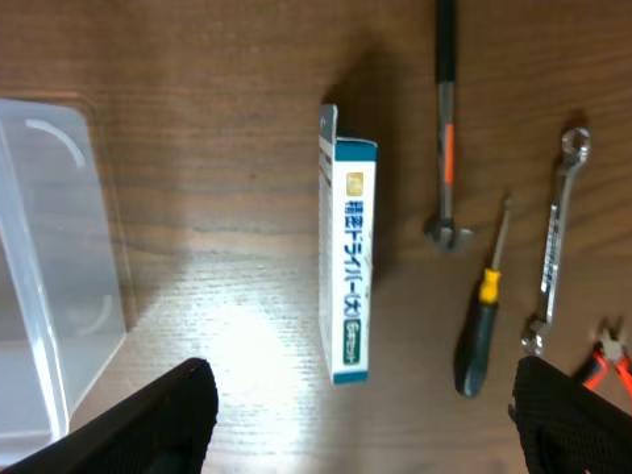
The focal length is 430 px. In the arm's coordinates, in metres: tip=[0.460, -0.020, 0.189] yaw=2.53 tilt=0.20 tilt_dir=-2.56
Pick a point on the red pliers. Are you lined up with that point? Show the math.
Red pliers: at (611, 350)
Going straight down, the gripper lands at: (340, 245)
Error right in the picture ≈ 0.208 m
Error up in the picture ≈ -0.106 m
Picture right, in the arm's axes = (cos(yaw), sin(yaw)) = (cos(2.53), sin(2.53)) = (-0.819, 0.574)
Picture up, in the arm's axes = (-sin(yaw), cos(yaw)) = (-0.574, -0.819)
Move = error right × picture right + error up × picture up = 0.208 × (-0.819, 0.574) + (-0.106) × (-0.574, -0.819) = (-0.110, 0.206) m
Target = tip + move = (0.460, -0.020) + (-0.110, 0.206) = (0.350, 0.186) m
Length of the move = √((-0.110)² + 0.206²) = 0.234 m
Lined up (within 0.02 m)? 0.234 ≥ 0.02, so no
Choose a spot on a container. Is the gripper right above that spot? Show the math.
Container: at (32, 315)
Going straight down, the gripper lands at: (340, 245)
Error right in the picture ≈ -0.139 m
Error up in the picture ≈ -0.024 m
Picture right, in the arm's axes = (cos(yaw), sin(yaw)) = (cos(2.53), sin(2.53)) = (-0.819, 0.574)
Picture up, in the arm's axes = (-sin(yaw), cos(yaw)) = (-0.574, -0.819)
Move = error right × picture right + error up × picture up = -0.139 × (-0.819, 0.574) + (-0.024) × (-0.574, -0.819) = (0.128, -0.060) m
Target = tip + move = (0.460, -0.020) + (0.128, -0.060) = (0.588, -0.080) m
Length of the move = √(0.128² + (-0.060)²) = 0.141 m
Lined up (within 0.02 m)? 0.141 ≥ 0.02, so no
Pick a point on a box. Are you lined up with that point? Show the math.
Box: at (348, 153)
Going straight down, the gripper lands at: (340, 245)
Error right in the picture ≈ 0.004 m
Error up in the picture ≈ 0.046 m
Picture right, in the arm's axes = (cos(yaw), sin(yaw)) = (cos(2.53), sin(2.53)) = (-0.819, 0.574)
Picture up, in the arm's axes = (-sin(yaw), cos(yaw)) = (-0.574, -0.819)
Move = error right × picture right + error up × picture up = 0.004 × (-0.819, 0.574) + 0.046 × (-0.574, -0.819) = (-0.030, -0.035) m
Target = tip + move = (0.460, -0.020) + (-0.030, -0.035) = (0.430, -0.055) m
Length of the move = √((-0.030)² + (-0.035)²) = 0.046 m
Lined up (within 0.02 m)? 0.046 ≥ 0.02, so no
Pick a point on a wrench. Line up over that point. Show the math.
Wrench: at (576, 140)
Going straight down, the gripper lands at: (340, 245)
Error right in the picture ≈ 0.159 m
Error up in the picture ≈ 0.050 m
Picture right, in the arm's axes = (cos(yaw), sin(yaw)) = (cos(2.53), sin(2.53)) = (-0.819, 0.574)
Picture up, in the arm's axes = (-sin(yaw), cos(yaw)) = (-0.574, -0.819)
Move = error right × picture right + error up × picture up = 0.159 × (-0.819, 0.574) + 0.050 × (-0.574, -0.819) = (-0.159, 0.050) m
Target = tip + move = (0.460, -0.020) + (-0.159, 0.050) = (0.301, 0.030) m
Length of the move = √((-0.159)² + 0.050²) = 0.167 m
Lined up before the move (within 0.02 m)? 0.167 ≥ 0.02, so no
